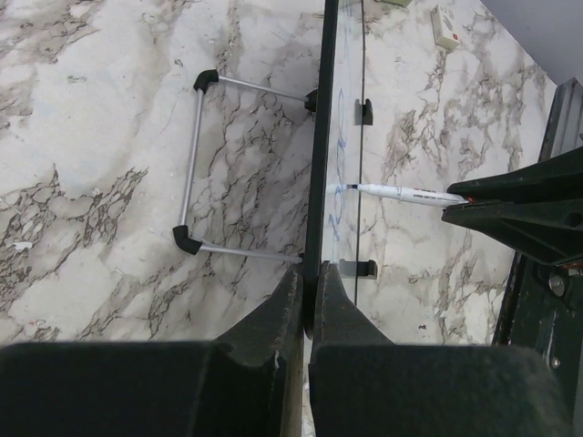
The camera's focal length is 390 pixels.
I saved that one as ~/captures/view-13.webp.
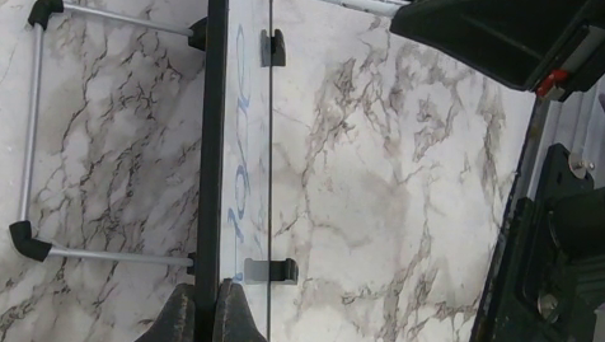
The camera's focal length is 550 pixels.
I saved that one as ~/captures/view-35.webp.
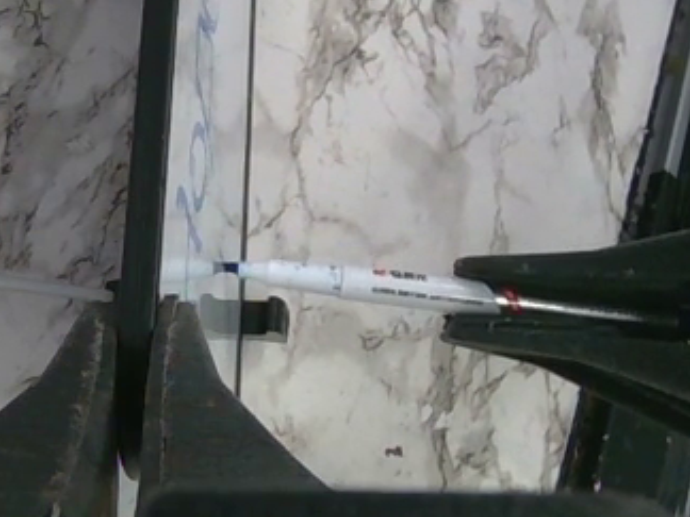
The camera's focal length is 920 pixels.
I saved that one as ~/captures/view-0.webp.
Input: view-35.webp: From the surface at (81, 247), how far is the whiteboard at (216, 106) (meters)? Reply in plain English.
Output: approx 0.192m
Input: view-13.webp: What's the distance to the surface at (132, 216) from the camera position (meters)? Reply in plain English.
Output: It's roughly 0.297m from the lens.
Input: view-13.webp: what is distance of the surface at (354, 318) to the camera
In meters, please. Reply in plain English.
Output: Its depth is about 0.090m.
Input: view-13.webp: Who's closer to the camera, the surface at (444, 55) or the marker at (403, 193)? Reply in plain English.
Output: Should be the marker at (403, 193).
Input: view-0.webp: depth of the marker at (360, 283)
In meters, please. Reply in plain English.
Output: Looks like 0.262m.
